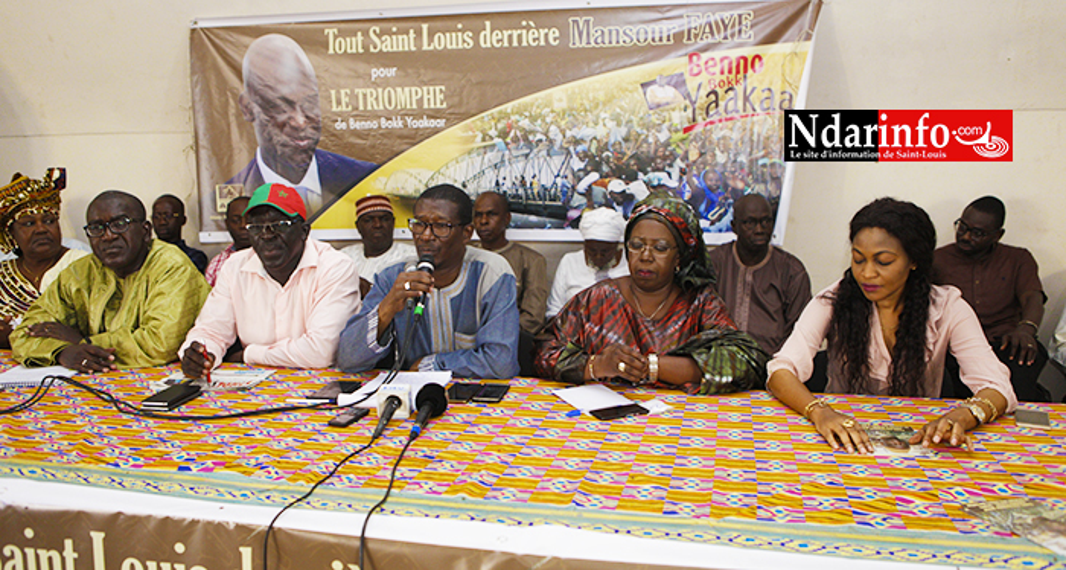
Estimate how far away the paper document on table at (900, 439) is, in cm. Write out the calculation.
Endpoints: (872, 447), (931, 449)
Actual size ~ 15.8 cm
Apparent size = sqrt((931 - 872)**2 + (449 - 447)**2) = 59 px
Focal length ~ 640 px
Depth = focal length * actual size / apparent size = 640 * 15.8 / 59 = 171.4 cm
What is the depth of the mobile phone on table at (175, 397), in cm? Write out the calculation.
Endpoints: (146, 409), (198, 384)
Actual size ~ 19.0 cm
Apparent size = sqrt((198 - 146)**2 + (409 - 384)**2) = 58 px
Depth = focal length * actual size / apparent size = 640 * 19.0 / 58 = 209.7 cm
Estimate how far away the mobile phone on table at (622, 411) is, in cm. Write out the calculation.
Endpoints: (593, 416), (644, 407)
Actual size ~ 16.2 cm
Apparent size = sqrt((644 - 593)**2 + (416 - 407)**2) = 52 px
Depth = focal length * actual size / apparent size = 640 * 16.2 / 52 = 199.4 cm
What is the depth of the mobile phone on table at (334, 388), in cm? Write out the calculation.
Endpoints: (312, 399), (357, 380)
Actual size ~ 17.2 cm
Apparent size = sqrt((357 - 312)**2 + (399 - 380)**2) = 49 px
Depth = focal length * actual size / apparent size = 640 * 17.2 / 49 = 224.7 cm
